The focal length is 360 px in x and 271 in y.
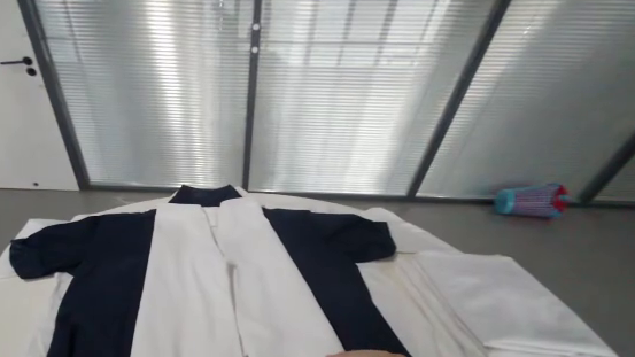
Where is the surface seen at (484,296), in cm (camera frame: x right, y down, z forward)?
(19.5, 18.7, 46.1)

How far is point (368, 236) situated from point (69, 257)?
20.67 inches

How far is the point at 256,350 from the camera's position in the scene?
365 millimetres

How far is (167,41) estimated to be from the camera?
387.0 centimetres

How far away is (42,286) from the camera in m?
0.429

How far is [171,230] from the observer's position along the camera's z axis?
2.015 feet

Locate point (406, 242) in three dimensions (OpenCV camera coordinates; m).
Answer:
(0.158, 0.156, 0.700)

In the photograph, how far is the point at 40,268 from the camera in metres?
0.464

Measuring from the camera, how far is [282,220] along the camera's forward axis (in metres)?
0.723

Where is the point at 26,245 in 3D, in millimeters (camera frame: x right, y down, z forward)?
(-493, 141, 516)

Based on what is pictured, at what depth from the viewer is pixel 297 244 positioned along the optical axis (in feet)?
2.158

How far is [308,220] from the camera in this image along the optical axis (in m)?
0.723

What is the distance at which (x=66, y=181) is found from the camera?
7.019ft
